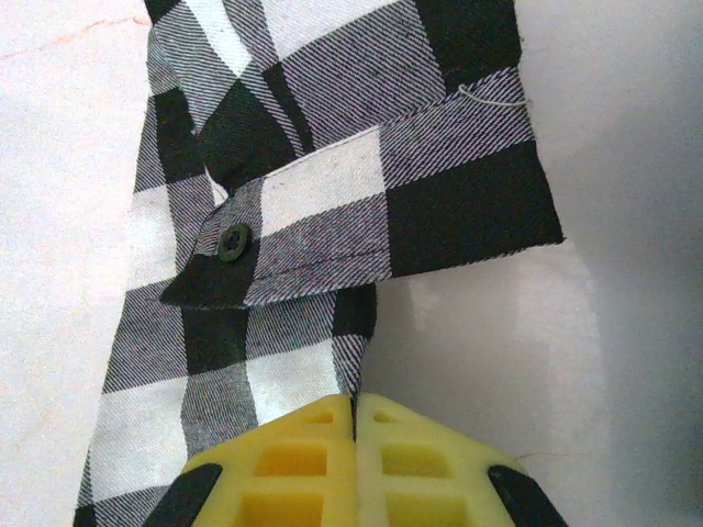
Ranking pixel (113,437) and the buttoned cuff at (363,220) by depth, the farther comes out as pixel (113,437).
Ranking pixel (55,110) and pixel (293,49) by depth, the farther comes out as pixel (55,110).
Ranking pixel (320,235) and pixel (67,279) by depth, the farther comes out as pixel (67,279).
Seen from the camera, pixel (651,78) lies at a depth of 12.2 cm.
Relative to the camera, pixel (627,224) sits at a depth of 12.3 cm.
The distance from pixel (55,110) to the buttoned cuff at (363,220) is 14.9 cm.
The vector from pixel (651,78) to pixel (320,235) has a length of 10.5 cm.
